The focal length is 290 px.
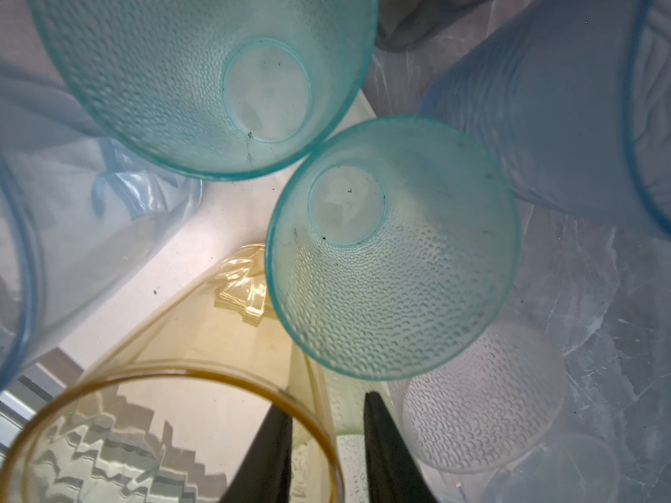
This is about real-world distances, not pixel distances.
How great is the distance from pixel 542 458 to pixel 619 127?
1.136 feet

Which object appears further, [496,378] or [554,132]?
[496,378]

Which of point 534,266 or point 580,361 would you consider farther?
point 580,361

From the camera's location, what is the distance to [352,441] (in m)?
0.253

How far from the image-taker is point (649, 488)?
321mm

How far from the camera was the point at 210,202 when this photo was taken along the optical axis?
0.614ft

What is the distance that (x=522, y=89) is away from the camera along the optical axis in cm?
8.7

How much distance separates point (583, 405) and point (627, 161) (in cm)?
31.5

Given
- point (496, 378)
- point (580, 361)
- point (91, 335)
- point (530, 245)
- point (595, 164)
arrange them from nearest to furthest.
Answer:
point (595, 164) < point (496, 378) < point (91, 335) < point (530, 245) < point (580, 361)

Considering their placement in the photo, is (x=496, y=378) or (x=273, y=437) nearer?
(x=273, y=437)

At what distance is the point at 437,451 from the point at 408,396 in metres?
0.035

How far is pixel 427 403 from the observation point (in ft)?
0.407

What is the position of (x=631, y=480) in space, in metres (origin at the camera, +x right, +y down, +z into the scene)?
(0.314, 0.228, 0.315)

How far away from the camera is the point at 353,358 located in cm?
9.9

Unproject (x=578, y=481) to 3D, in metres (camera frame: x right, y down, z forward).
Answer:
(0.252, 0.223, 0.306)

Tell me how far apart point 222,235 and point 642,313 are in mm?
357

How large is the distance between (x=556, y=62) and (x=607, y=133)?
0.023 metres

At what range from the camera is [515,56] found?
0.297 feet

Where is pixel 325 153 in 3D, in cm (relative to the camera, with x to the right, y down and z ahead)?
(-0.3, -2.5, 7.7)

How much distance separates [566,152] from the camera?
77mm

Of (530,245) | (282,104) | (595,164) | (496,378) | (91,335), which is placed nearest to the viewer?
(595,164)

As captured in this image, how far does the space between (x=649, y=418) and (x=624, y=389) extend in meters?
0.052

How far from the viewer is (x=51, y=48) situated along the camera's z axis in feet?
0.203
